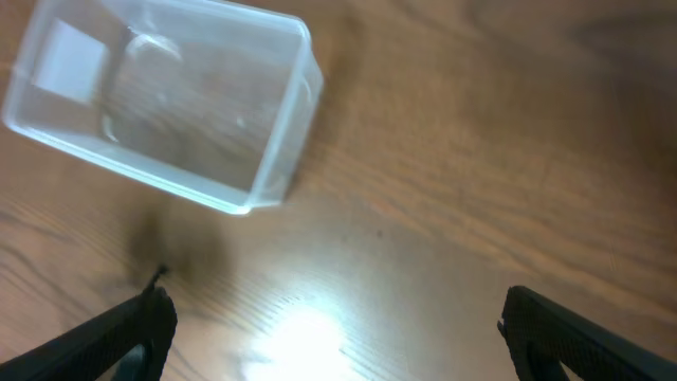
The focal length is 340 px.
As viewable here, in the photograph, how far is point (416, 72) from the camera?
1.233ft

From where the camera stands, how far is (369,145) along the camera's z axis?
0.38m

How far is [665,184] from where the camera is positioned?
0.32 metres

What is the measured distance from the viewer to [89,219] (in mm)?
458

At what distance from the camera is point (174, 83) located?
44.6 cm

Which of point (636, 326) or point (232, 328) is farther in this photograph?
point (232, 328)

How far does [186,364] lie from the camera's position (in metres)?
0.41

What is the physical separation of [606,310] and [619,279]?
0.102 feet

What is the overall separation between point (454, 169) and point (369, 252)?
12.5 centimetres

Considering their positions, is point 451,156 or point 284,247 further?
point 284,247

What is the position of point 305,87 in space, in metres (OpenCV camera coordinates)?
(-0.030, -0.102, 0.344)

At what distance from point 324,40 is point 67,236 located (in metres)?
0.43

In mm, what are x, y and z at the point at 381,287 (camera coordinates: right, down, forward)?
(49, 105, 367)

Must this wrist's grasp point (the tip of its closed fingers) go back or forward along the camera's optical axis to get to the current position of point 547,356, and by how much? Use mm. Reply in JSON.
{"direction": "back", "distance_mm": 18}

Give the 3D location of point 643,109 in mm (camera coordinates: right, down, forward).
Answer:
(295, -76, 325)

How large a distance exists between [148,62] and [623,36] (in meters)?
0.55

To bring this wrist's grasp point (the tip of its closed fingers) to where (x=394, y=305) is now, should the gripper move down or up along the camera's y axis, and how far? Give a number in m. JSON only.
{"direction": "down", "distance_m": 0.088}

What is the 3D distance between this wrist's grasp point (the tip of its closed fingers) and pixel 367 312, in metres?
0.29

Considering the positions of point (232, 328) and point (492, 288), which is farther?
point (232, 328)

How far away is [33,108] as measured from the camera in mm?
378

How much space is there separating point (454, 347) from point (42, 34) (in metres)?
0.55

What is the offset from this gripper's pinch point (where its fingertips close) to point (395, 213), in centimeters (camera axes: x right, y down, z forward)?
(6.4, -0.9, 27.5)

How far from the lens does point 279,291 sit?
0.39 metres

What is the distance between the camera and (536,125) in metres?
0.34

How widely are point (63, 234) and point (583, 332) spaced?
0.58 m
